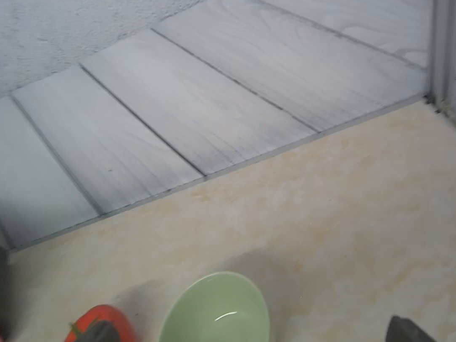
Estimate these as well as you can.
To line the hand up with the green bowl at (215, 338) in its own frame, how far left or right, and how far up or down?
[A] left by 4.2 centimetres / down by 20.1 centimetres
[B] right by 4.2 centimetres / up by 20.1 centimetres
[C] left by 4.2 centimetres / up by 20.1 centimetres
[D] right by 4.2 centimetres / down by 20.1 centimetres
A
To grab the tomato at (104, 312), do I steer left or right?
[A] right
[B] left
B
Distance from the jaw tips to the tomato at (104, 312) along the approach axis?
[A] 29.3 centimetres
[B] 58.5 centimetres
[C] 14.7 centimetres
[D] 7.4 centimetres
C
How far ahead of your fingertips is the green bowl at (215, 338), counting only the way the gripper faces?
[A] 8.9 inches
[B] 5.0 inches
B
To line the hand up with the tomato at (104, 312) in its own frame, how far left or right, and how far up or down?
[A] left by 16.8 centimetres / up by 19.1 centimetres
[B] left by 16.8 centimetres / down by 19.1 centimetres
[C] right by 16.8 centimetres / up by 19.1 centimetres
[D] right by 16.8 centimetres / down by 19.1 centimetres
B
